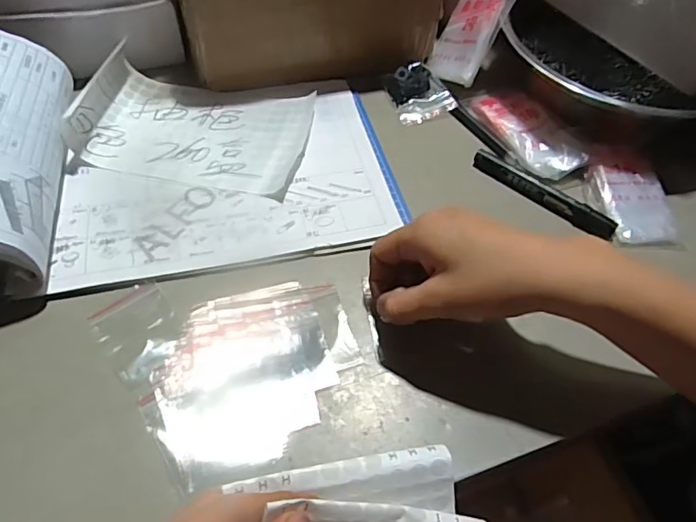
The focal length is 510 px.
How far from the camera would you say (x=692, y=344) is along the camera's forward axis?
275 mm

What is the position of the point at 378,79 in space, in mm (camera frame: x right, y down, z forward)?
(33, -199, 557)

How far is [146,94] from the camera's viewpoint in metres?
0.499

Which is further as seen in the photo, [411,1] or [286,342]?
[411,1]

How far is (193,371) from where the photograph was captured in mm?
326

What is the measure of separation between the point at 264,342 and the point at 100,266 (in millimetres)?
140

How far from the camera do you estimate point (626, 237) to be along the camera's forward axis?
1.380 ft

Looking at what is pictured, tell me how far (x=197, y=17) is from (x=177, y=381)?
32.3 centimetres

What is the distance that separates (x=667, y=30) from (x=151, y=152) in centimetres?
45.2

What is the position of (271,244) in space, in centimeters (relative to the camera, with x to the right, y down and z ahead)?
(-5.9, -1.3, 40.0)

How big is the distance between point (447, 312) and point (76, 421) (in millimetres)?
232

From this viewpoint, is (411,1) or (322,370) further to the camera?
(411,1)

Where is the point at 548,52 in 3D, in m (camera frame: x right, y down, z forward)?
(0.219, -0.227, 0.548)

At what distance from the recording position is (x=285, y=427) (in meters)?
0.314

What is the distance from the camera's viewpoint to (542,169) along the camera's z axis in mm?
456

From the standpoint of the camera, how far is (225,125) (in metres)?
0.483

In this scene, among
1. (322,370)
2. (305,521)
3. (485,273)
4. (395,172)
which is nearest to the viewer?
(305,521)

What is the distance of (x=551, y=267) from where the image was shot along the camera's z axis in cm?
28.3

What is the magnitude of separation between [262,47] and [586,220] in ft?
1.124

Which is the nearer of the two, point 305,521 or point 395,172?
point 305,521

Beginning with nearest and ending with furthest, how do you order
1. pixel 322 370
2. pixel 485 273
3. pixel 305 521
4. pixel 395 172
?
1. pixel 305 521
2. pixel 485 273
3. pixel 322 370
4. pixel 395 172

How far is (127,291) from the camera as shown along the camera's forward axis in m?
0.370

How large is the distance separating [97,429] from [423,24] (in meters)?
0.459
